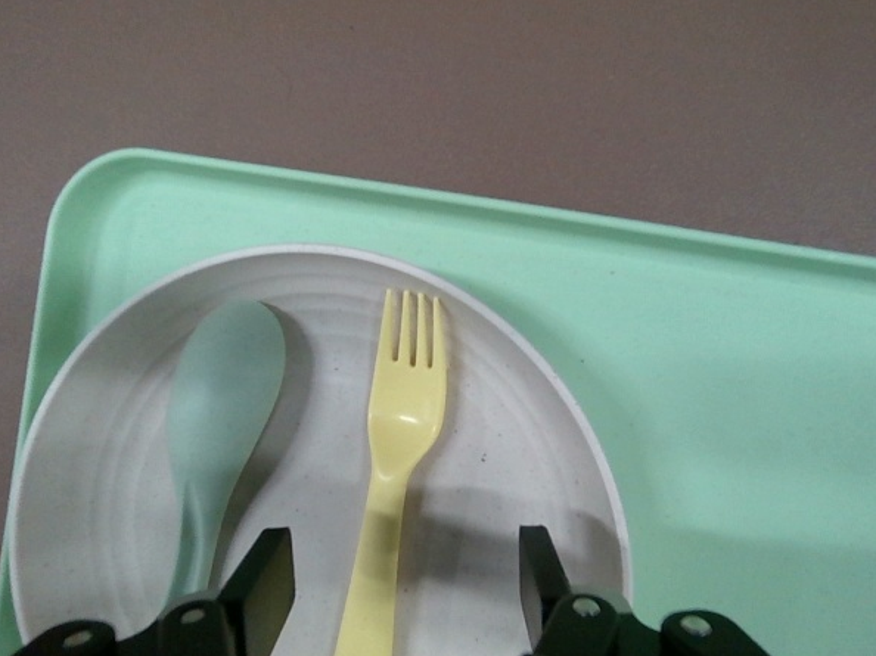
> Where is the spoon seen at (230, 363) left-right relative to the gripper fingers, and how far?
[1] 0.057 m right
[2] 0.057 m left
[2]
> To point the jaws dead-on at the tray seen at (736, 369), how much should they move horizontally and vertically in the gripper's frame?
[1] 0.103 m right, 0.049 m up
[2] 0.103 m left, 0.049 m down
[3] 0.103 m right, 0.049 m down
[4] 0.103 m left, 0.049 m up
[1]
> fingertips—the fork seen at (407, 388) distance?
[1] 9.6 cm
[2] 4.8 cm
[2]
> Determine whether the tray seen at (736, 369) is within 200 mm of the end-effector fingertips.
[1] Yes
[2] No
[1]
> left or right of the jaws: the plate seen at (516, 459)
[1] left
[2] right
[2]
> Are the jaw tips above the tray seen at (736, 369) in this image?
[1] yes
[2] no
[2]
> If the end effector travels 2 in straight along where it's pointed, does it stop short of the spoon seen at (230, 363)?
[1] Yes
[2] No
[2]
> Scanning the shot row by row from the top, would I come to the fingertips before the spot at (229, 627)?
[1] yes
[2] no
[1]
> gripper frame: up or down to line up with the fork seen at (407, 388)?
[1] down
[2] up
[2]
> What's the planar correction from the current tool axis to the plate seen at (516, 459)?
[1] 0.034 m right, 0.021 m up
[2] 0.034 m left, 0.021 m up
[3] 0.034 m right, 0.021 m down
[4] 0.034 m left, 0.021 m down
[1]
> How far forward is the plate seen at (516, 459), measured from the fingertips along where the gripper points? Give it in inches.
0.7 in
